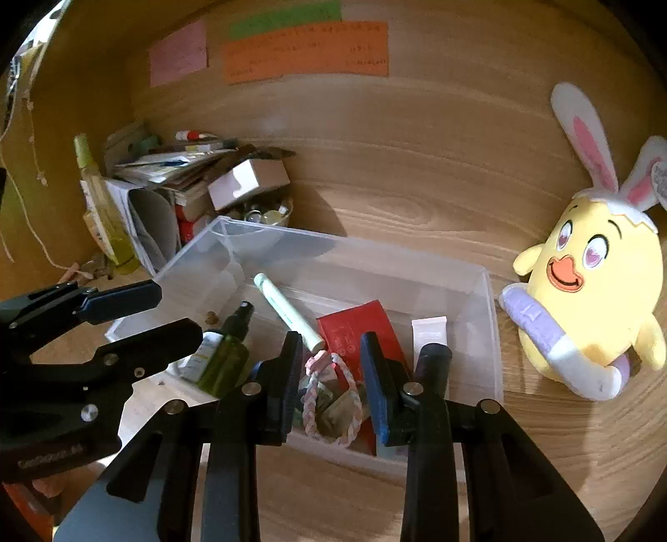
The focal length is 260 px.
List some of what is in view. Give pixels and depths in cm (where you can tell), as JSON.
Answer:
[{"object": "pink-white braided bracelet", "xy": [309, 402]}, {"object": "bin", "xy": [487, 333], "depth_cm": 14.5}]

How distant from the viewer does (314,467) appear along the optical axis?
144mm

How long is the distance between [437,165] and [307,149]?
14.9 centimetres

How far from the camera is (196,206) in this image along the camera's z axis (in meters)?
0.274

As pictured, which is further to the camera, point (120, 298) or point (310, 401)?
point (310, 401)

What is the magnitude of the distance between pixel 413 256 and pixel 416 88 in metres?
0.167

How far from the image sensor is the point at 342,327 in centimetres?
20.2

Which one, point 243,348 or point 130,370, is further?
point 243,348

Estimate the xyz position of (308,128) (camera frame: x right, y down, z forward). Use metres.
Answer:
(-0.023, -0.170, 0.259)

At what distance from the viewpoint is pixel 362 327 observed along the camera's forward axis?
0.201m

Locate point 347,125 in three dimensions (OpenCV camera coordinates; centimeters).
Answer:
(2.0, -16.3, 24.1)

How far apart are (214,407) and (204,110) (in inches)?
14.76

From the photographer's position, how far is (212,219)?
294 millimetres

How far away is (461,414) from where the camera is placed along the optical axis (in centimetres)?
6.9

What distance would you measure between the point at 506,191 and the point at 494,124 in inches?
2.85

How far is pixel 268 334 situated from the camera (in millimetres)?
231

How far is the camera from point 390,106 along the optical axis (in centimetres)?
21.2

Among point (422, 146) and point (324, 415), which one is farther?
point (422, 146)
